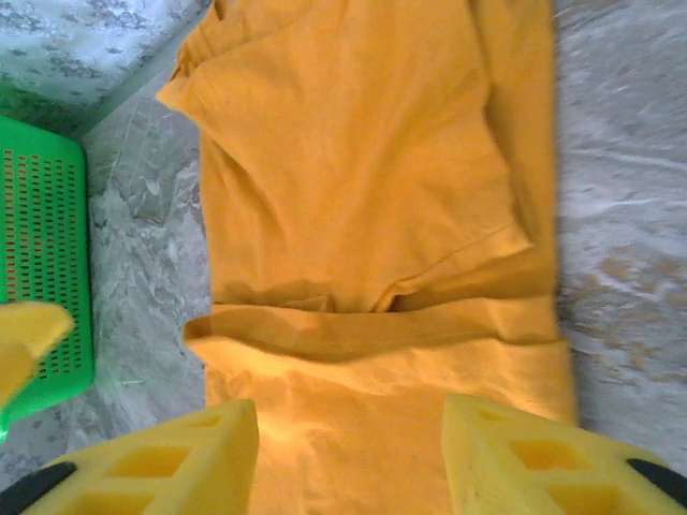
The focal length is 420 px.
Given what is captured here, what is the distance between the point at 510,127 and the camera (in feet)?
0.566

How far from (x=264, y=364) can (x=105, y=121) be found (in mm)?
385

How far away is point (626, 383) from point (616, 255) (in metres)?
0.046

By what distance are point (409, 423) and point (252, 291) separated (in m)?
0.133

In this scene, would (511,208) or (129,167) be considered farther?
(129,167)

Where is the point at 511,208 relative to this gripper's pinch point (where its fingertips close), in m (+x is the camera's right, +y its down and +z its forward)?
(0.063, -0.054, 0.067)

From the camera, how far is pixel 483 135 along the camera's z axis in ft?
0.558

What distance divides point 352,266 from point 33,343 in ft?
0.656

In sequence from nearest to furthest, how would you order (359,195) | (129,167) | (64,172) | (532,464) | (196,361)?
(532,464) → (359,195) → (196,361) → (129,167) → (64,172)

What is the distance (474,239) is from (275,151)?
0.136m

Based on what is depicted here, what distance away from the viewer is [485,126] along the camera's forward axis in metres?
0.168

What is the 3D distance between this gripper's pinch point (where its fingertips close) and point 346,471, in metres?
0.142

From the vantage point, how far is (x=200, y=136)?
31.9cm

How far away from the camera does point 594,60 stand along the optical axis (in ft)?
0.508

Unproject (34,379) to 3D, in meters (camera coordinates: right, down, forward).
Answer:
(-0.330, 0.129, 0.441)

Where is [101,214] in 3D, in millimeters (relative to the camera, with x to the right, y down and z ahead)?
(-280, -51, 479)

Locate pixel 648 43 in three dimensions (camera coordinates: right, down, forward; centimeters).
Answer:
(10.5, -7.4, 14.4)

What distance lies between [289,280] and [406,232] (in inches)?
3.35

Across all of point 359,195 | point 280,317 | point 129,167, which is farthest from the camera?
point 129,167

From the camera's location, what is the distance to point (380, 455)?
0.663 feet

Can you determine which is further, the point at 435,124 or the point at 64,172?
the point at 64,172

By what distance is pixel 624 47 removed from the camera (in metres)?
0.149

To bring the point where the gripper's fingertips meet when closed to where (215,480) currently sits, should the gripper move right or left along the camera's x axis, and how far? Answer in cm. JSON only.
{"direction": "left", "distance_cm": 2.2}

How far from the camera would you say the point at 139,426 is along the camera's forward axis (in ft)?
1.396

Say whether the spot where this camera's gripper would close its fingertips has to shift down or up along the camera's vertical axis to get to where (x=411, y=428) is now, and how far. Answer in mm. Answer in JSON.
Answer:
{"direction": "down", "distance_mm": 42}

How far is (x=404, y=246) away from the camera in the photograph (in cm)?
19.9

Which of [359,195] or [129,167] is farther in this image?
[129,167]
